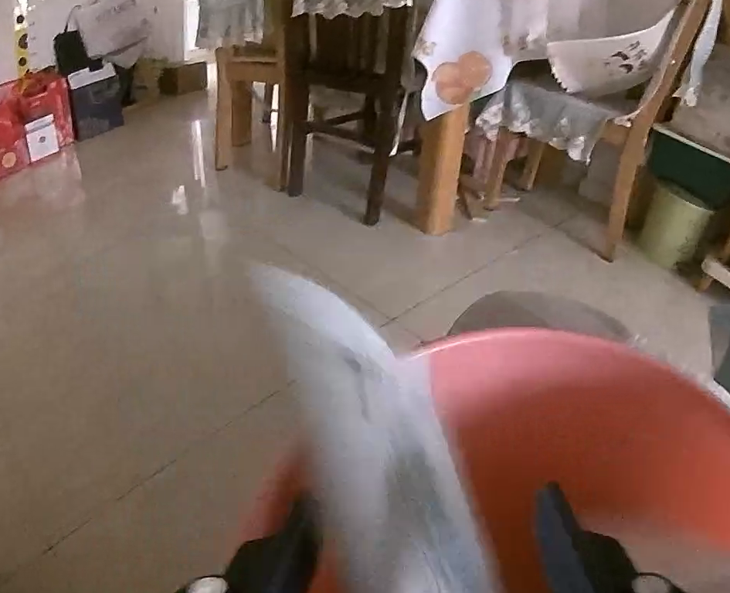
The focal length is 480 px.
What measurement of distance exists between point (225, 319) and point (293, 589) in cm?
96.9

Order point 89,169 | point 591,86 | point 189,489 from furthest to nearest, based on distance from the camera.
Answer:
point 89,169
point 591,86
point 189,489

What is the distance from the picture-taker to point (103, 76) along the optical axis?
217.8 cm

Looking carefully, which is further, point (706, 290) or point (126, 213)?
point (126, 213)

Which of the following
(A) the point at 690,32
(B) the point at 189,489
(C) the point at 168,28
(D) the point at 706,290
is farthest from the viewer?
(C) the point at 168,28

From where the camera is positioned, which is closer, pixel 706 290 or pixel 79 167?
pixel 706 290

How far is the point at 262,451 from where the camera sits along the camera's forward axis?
2.395ft

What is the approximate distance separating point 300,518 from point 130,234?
144.9cm

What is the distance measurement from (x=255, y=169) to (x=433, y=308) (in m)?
0.994

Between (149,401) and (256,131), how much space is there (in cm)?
145.7

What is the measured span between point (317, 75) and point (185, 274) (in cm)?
64.8

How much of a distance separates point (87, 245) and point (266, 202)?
58.9cm

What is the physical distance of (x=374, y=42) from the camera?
106.0cm

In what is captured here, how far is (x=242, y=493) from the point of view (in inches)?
26.15

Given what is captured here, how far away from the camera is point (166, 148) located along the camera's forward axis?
1972 mm

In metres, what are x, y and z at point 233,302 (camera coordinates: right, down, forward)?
(-0.299, 0.008, 1.055)

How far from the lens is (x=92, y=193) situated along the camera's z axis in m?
1.630

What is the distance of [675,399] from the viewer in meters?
0.171

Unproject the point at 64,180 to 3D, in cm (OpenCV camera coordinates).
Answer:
(-135.6, -57.1, 178.3)

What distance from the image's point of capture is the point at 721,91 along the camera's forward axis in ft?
3.354

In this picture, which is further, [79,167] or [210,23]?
[79,167]

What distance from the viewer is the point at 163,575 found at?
54.4 centimetres

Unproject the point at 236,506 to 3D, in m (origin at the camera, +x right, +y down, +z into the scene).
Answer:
(-0.202, 0.305, 0.647)
